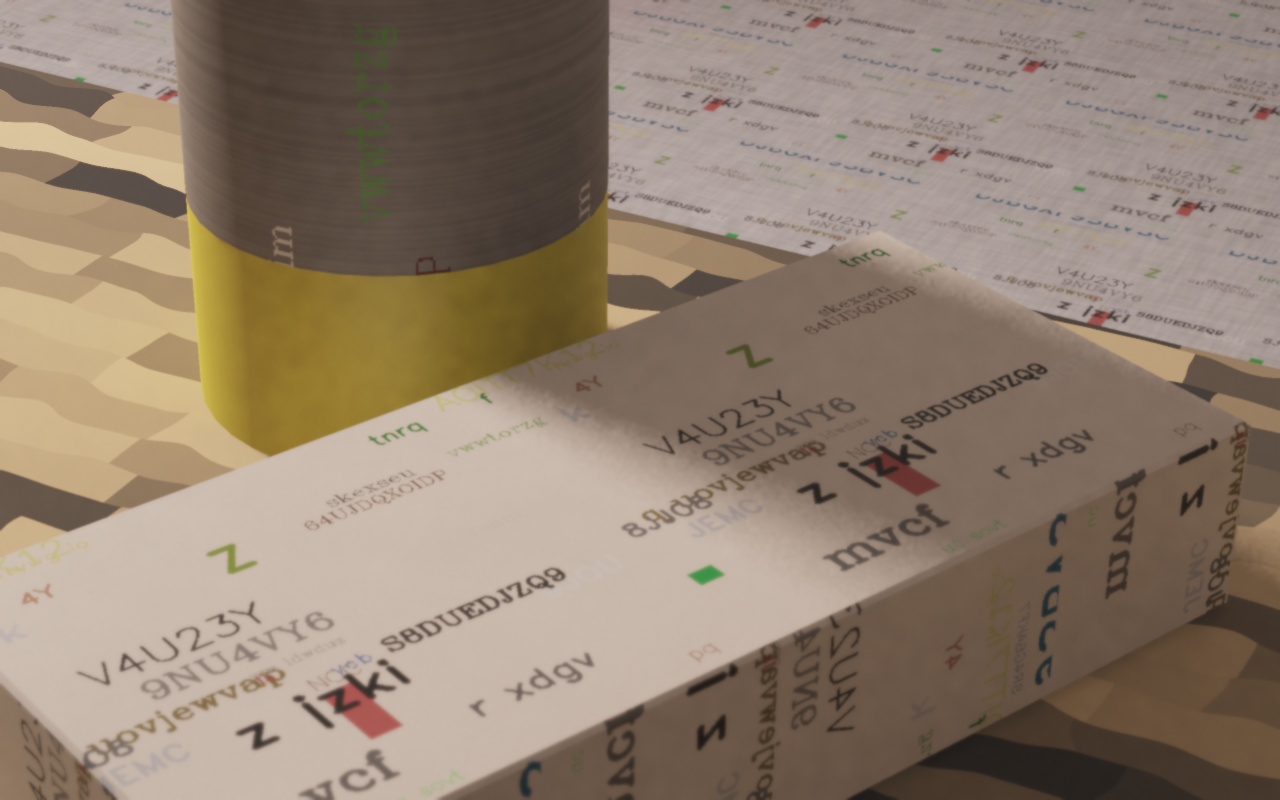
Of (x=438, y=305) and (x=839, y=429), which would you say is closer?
(x=839, y=429)

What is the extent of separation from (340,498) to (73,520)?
0.260ft

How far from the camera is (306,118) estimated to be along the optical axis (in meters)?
0.460

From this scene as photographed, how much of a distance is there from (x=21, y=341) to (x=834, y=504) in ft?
0.618

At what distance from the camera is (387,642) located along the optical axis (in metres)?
0.388

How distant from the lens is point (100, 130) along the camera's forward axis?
618mm

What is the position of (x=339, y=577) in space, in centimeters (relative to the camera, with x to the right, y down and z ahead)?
(-4.3, 2.6, 40.2)

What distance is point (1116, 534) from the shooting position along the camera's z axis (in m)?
0.431

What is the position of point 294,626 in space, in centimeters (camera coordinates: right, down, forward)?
(-4.8, 3.2, 39.1)

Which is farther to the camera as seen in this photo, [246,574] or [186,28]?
[186,28]

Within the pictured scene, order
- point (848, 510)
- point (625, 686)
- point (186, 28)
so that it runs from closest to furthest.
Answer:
point (625, 686), point (848, 510), point (186, 28)

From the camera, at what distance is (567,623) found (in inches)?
15.44

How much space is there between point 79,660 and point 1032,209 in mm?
1743

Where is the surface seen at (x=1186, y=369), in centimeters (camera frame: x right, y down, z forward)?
(10.4, -0.6, 52.9)

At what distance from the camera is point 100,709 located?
374 millimetres

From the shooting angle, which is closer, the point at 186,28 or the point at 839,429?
the point at 839,429

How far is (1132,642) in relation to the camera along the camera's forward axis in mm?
446

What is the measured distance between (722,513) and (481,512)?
0.118 ft

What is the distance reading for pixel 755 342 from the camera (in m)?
0.463

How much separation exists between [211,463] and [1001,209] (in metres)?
1.625

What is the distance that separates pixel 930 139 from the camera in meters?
2.183

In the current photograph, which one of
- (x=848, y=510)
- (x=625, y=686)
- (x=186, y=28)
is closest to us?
(x=625, y=686)
